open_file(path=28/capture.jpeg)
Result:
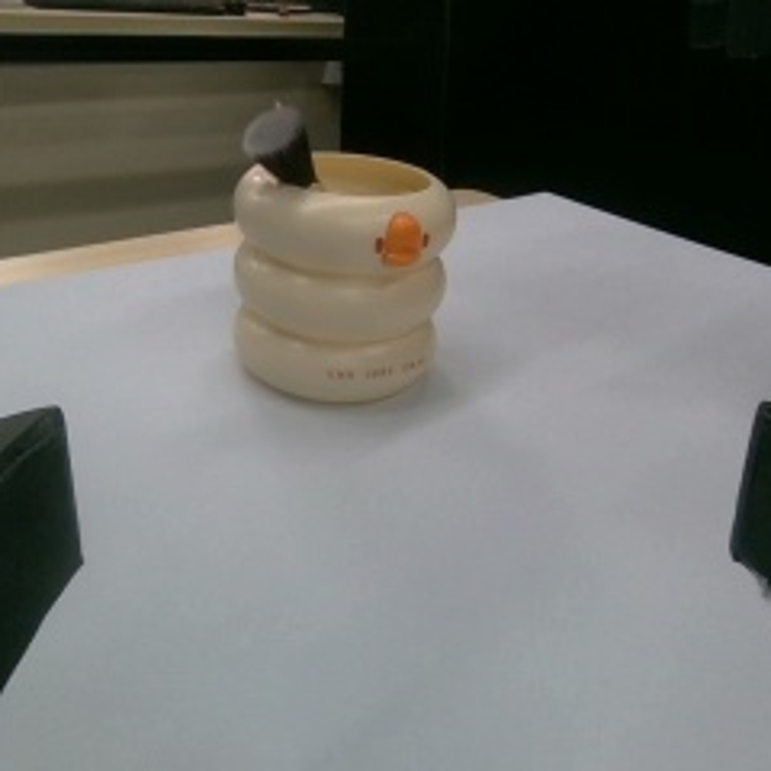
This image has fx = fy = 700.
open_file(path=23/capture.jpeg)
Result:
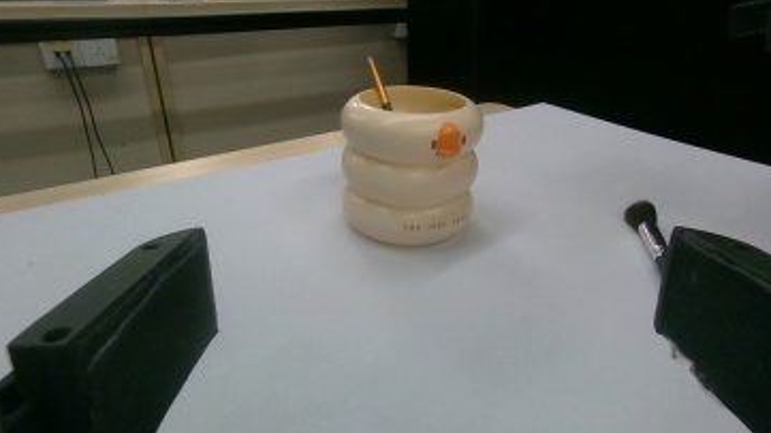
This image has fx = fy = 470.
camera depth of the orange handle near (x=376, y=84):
353 millimetres
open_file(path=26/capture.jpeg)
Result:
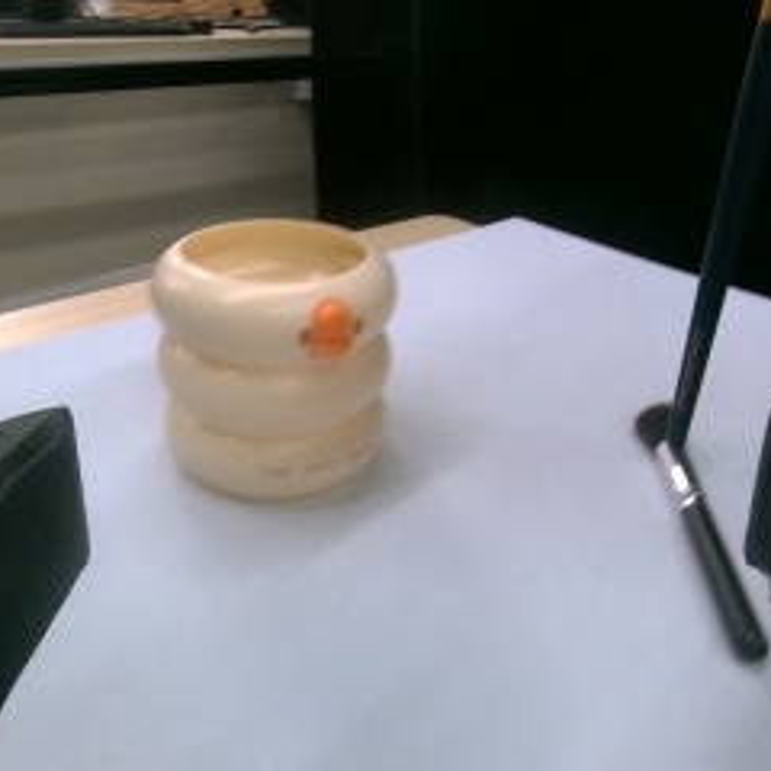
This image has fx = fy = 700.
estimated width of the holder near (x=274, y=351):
93 millimetres
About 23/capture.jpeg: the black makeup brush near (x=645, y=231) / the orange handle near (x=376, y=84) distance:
236 millimetres
